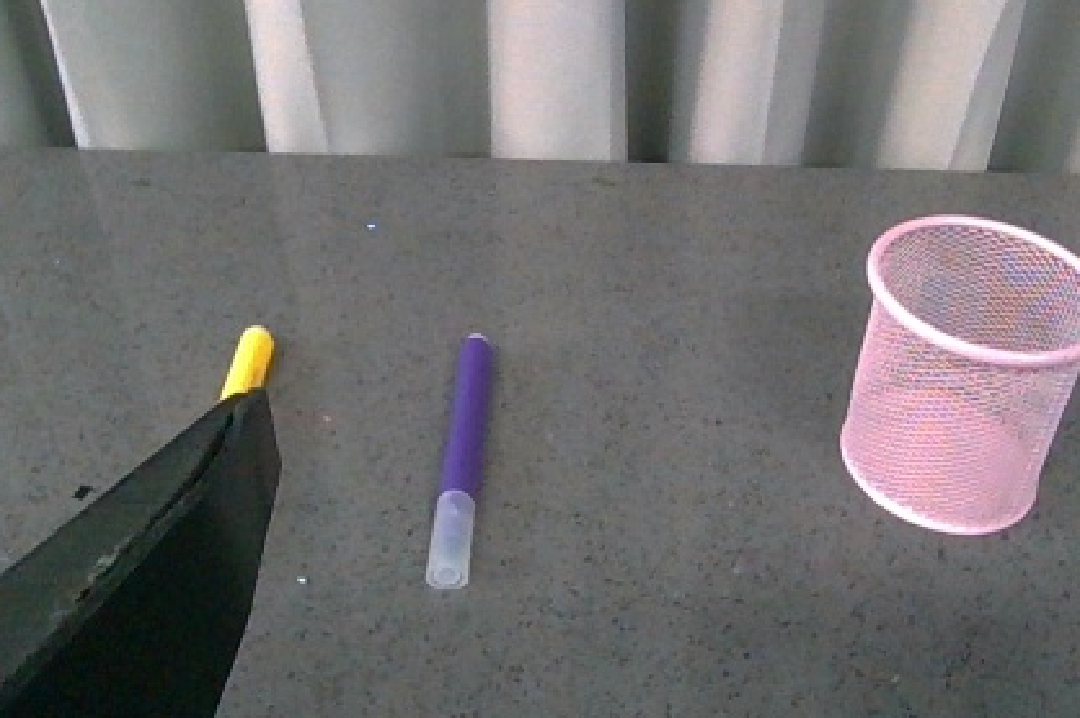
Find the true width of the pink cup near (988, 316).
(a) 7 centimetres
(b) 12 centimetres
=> (a) 7 centimetres
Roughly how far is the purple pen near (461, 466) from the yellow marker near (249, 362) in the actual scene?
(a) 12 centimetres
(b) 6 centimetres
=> (a) 12 centimetres
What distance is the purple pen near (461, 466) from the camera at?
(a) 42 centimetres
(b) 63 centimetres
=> (a) 42 centimetres
